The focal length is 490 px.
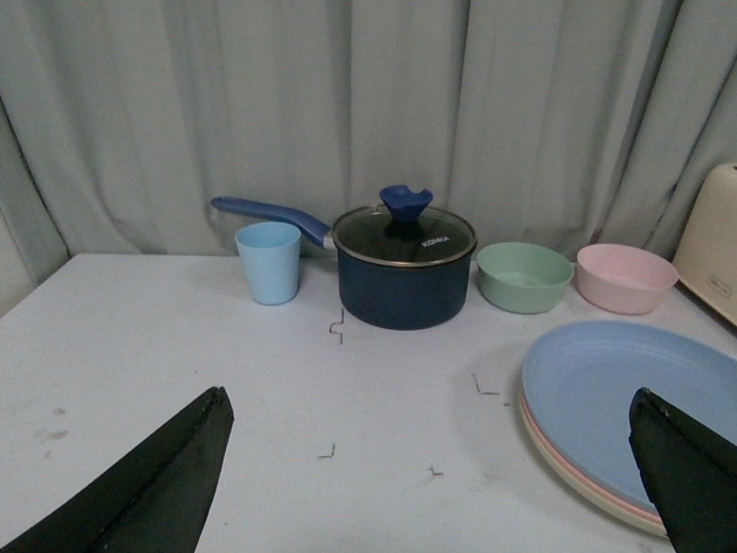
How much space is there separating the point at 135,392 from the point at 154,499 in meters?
0.456

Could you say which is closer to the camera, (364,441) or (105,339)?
(364,441)

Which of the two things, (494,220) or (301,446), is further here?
(494,220)

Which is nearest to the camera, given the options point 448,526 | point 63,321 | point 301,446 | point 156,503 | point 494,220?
point 156,503

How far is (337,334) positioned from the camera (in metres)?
0.559

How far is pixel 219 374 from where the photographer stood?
0.499m

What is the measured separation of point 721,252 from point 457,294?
1.053ft

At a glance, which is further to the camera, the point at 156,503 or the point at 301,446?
the point at 301,446

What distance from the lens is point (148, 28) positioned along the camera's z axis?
0.522 metres

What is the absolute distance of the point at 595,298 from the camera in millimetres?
617

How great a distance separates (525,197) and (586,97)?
0.442ft

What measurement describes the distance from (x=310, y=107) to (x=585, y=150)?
0.344m

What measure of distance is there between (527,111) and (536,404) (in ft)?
1.122

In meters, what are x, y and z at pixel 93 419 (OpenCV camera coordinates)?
(-0.250, 0.130, 0.444)

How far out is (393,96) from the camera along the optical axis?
0.564m

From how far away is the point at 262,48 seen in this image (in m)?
0.536

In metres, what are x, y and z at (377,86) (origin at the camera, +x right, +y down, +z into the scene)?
(0.010, -0.213, 0.555)

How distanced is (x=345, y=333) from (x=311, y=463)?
0.607 ft

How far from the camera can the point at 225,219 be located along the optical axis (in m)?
0.665

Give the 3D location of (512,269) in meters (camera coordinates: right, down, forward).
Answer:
(0.197, -0.009, 0.668)

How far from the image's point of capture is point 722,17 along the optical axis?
20.27 inches

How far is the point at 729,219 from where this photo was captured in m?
0.563

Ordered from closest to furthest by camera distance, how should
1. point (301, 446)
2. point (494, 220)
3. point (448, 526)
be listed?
point (448, 526) < point (301, 446) < point (494, 220)
